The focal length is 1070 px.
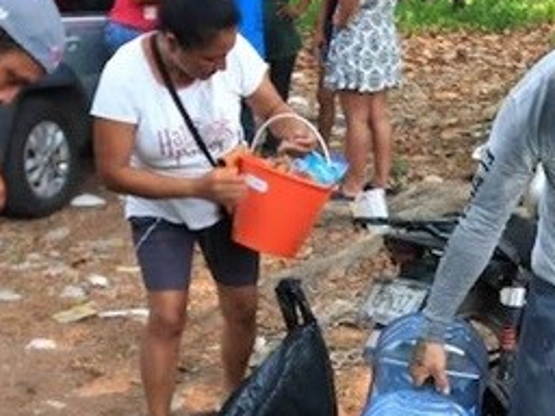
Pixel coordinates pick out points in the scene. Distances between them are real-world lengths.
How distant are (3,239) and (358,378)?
8.67ft

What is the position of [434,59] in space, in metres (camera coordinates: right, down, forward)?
(1.73, -1.63, 11.74)

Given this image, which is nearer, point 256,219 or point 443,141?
point 256,219

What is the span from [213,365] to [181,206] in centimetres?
139

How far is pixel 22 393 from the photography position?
4523 millimetres

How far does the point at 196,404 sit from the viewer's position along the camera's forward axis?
4344 mm

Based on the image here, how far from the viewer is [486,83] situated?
10.2 meters

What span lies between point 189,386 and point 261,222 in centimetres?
133

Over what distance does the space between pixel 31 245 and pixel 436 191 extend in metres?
2.34

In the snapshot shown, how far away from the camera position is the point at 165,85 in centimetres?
342

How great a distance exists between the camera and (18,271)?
585 cm

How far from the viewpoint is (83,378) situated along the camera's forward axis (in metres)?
4.64

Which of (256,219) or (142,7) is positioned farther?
(142,7)

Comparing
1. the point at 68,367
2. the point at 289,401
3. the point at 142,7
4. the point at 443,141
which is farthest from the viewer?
the point at 443,141

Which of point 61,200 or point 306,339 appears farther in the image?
point 61,200

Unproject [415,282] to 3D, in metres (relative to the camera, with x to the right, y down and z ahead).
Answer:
(0.47, 0.26, 3.62)

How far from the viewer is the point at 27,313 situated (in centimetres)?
534

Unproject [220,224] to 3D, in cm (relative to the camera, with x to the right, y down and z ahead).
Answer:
(-19, 6, 360)

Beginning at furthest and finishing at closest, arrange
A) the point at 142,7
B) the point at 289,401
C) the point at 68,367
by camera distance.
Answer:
the point at 142,7 > the point at 68,367 > the point at 289,401

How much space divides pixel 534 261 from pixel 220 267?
1275 mm

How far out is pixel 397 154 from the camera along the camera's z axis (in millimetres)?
7455

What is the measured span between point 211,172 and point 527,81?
117 cm

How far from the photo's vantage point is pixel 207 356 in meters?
4.81
